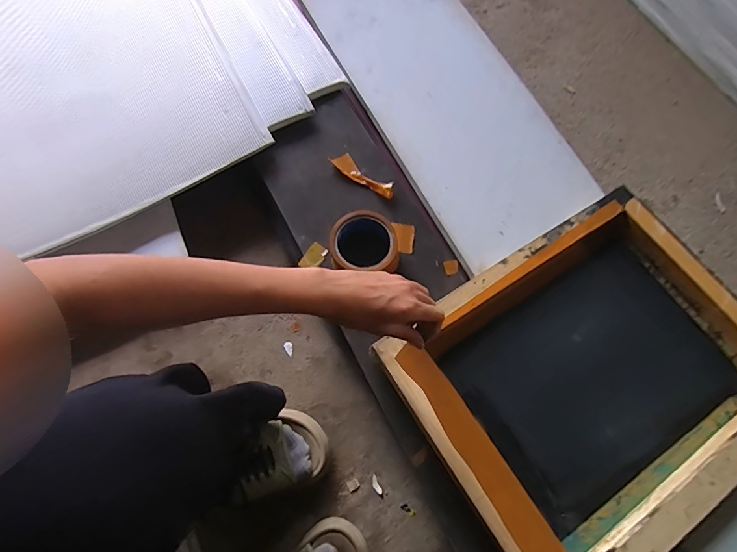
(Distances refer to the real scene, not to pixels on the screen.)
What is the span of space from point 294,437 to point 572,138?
0.70 metres

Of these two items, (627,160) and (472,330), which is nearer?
(472,330)

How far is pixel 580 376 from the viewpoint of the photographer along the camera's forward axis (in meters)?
0.56

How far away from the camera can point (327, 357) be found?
621 mm

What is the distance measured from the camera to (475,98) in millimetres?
714

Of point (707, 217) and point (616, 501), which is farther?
point (707, 217)

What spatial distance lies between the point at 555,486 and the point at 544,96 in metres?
0.67

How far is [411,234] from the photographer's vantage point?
623mm

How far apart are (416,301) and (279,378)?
1.022 ft

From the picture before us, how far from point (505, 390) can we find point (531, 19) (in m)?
0.76

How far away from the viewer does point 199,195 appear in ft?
2.04

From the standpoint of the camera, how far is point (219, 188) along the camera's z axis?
0.63 metres

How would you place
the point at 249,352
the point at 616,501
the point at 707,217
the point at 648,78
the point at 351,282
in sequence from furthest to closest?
1. the point at 648,78
2. the point at 707,217
3. the point at 249,352
4. the point at 616,501
5. the point at 351,282

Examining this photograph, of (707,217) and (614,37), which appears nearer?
(707,217)

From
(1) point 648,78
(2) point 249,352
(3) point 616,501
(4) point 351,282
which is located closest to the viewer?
(4) point 351,282

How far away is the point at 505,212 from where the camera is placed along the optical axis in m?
0.65

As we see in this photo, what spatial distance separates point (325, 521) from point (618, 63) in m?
0.96

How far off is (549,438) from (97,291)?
0.53 meters

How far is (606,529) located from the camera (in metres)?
0.49

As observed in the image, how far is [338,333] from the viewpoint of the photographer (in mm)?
632

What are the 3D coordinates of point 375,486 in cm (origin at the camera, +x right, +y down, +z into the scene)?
(0.9, 29.0, 56.7)

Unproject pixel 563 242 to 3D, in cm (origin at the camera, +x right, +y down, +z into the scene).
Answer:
(28.1, -4.8, 59.0)

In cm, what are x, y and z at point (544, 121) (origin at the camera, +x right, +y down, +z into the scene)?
(30.6, -26.8, 71.2)
